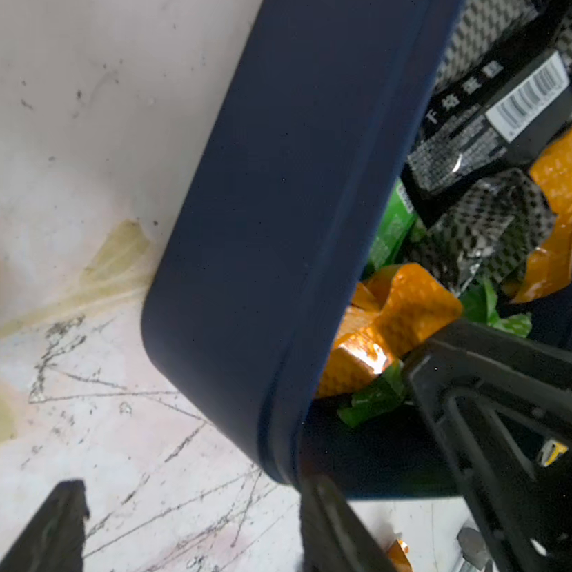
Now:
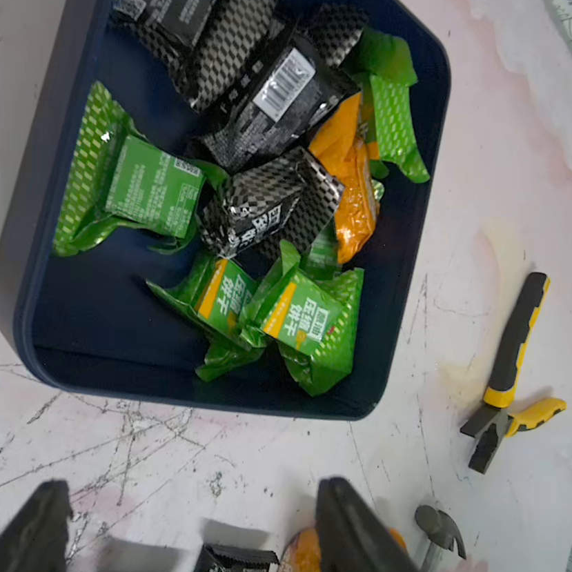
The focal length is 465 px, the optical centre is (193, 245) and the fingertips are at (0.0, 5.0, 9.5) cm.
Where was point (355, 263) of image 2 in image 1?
[529, 306]
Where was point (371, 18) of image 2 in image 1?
out of view
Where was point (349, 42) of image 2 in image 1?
out of view
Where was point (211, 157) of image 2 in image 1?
[412, 179]
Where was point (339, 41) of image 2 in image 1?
out of view
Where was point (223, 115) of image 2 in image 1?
[431, 126]
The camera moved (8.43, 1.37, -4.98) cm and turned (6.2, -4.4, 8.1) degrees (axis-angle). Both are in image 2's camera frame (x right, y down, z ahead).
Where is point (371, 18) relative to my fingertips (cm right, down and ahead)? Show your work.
Same point in image 1: out of view, so can't triangulate
Depth ~ 22.5 cm
Right of the camera ~ 8.6 cm
Down from the camera ~ -10.2 cm
Offset = (right, down, depth) - fingertips = (8.6, -10.2, 22.5) - (0.0, 5.0, 9.5) = (8.6, -15.2, 13.0) cm
Would closing now pinch that exact spot? no
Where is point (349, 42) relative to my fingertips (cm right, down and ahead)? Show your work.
Same point in image 1: out of view, so can't triangulate
Depth ~ 22.1 cm
Right of the camera ~ 7.4 cm
Down from the camera ~ -9.0 cm
Offset = (right, down, depth) - fingertips = (7.4, -9.0, 22.1) - (0.0, 5.0, 9.5) = (7.4, -14.0, 12.6) cm
Would closing now pinch that exact spot? no
